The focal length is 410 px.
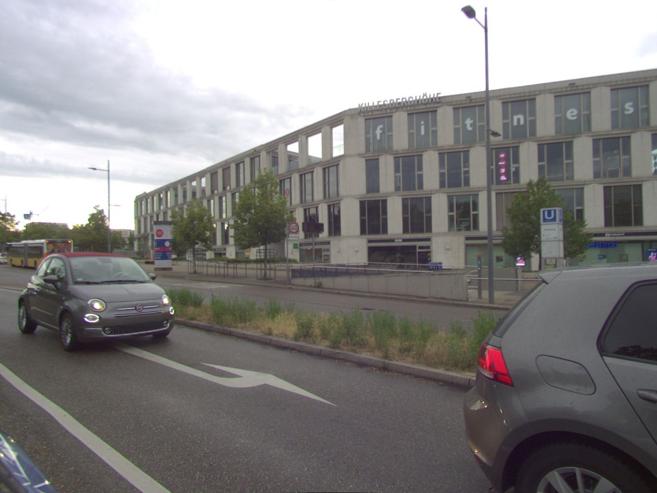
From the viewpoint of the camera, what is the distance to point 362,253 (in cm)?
4006

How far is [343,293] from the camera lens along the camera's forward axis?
58.6 ft

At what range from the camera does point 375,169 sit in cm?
4347

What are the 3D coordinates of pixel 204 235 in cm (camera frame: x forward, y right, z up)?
(2923, -880, 75)

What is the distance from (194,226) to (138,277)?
75.5 ft

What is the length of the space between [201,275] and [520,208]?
22.6 metres

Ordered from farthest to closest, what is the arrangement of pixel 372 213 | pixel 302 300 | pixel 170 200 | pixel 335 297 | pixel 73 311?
pixel 170 200
pixel 372 213
pixel 335 297
pixel 302 300
pixel 73 311

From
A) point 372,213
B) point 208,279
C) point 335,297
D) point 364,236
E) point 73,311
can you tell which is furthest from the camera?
point 372,213

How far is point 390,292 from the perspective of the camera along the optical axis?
673 inches

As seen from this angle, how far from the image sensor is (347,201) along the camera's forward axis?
40633mm

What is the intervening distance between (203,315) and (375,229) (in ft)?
114

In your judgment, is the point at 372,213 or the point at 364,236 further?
the point at 372,213

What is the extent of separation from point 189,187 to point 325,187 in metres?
36.8

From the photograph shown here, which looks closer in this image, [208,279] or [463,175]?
[208,279]

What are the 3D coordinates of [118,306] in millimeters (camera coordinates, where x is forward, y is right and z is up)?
(6440, -3269, -910)

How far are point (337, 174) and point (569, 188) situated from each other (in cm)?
2130

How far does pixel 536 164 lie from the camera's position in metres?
35.4

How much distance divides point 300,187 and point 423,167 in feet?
49.0

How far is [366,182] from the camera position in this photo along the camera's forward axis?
1607 inches

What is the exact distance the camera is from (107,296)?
645 cm

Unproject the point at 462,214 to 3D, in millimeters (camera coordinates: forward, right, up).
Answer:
(43331, 14217, 3299)

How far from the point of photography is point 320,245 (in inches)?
1727

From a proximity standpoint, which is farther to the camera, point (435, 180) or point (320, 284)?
point (435, 180)
